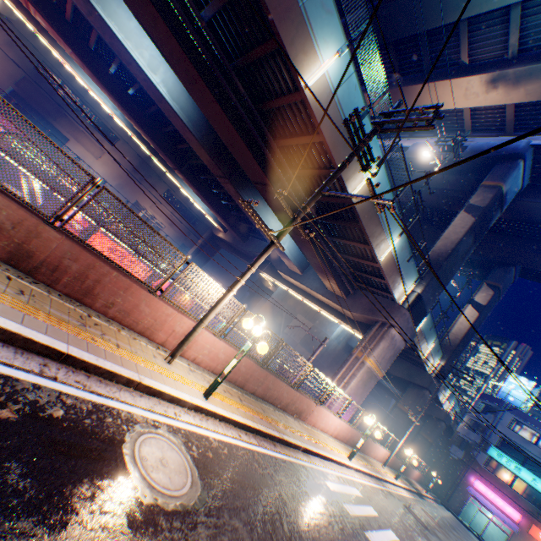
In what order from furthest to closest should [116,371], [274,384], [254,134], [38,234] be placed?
[254,134]
[274,384]
[38,234]
[116,371]

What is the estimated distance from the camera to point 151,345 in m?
6.87

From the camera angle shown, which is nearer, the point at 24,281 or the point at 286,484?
the point at 24,281

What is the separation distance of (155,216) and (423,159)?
42.2 m

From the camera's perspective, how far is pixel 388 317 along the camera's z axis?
1856 cm

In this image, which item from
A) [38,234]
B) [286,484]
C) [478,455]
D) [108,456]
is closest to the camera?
[108,456]

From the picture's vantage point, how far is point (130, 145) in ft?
137

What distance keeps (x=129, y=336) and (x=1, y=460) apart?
154 inches

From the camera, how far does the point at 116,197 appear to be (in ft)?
18.1

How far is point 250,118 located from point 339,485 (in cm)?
1510

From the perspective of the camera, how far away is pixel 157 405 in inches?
205

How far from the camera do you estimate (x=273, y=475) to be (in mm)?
6355

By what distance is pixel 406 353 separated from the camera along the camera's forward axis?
1079 inches

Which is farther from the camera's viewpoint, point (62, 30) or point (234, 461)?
point (62, 30)

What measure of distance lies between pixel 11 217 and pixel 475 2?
23493mm

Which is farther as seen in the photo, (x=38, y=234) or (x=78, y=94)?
(x=78, y=94)

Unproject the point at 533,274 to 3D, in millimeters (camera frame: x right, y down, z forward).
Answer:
(29781, 430, 30594)

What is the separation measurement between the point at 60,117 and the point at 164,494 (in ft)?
160

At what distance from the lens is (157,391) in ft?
17.5

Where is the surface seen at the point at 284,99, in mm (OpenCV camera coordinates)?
(544, -6679, 10555)

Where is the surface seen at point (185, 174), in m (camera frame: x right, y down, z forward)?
(-8.59, -9.70, 27.36)

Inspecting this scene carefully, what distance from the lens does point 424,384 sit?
27.1m

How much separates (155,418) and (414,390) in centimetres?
3000
